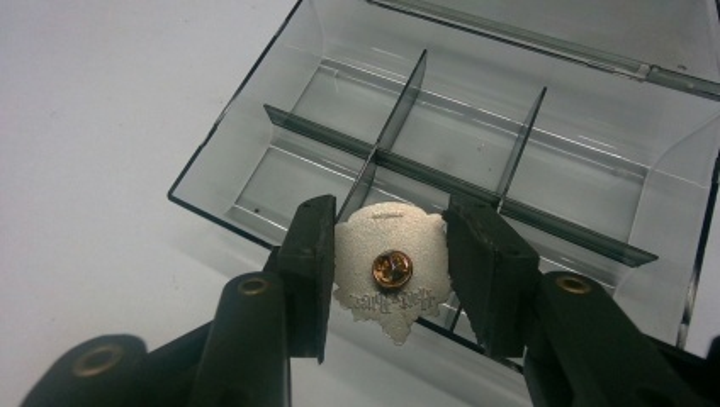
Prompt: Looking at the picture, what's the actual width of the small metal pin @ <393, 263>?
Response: It measures about 10 millimetres.

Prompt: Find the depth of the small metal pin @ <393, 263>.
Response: About 97 millimetres from the camera.

